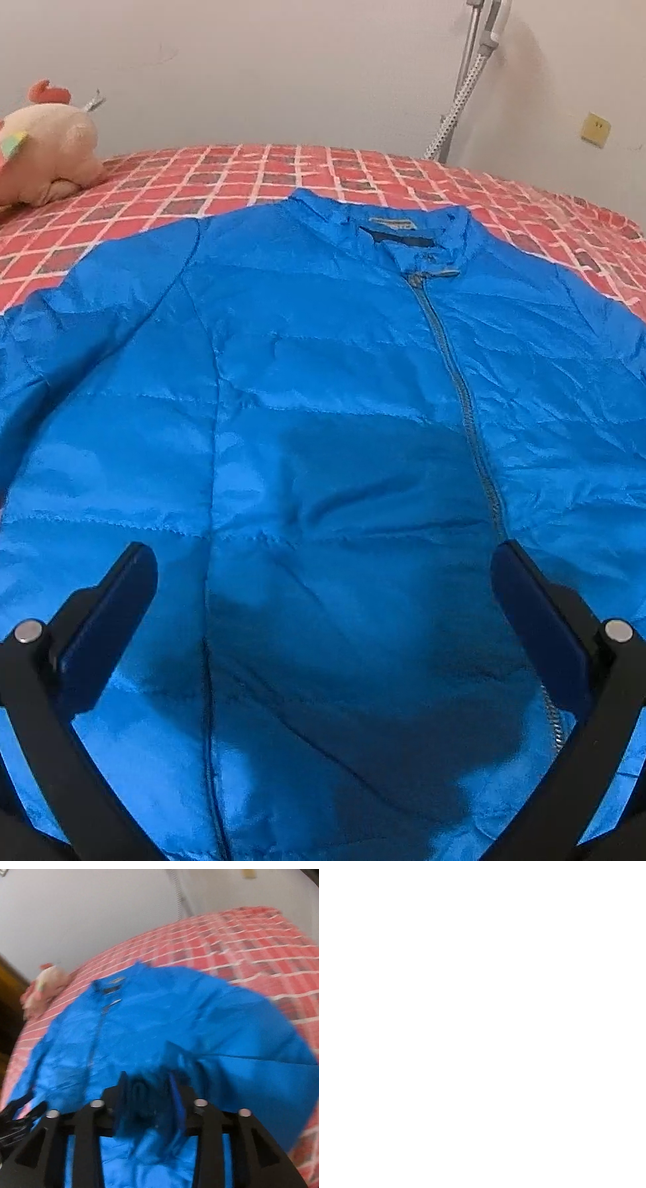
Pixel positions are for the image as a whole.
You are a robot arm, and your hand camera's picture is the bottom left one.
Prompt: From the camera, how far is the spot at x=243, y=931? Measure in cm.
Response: About 30.7 cm from the camera.

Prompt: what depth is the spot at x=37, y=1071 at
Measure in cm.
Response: It's 30.9 cm away.

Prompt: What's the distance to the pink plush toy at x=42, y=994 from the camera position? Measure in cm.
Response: Roughly 53.8 cm from the viewpoint.

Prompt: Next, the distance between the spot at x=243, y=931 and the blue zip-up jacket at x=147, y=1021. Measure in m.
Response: Just about 0.369 m.

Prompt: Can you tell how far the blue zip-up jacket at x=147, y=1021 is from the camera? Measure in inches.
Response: Roughly 10.1 in.

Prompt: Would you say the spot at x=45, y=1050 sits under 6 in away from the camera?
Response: no

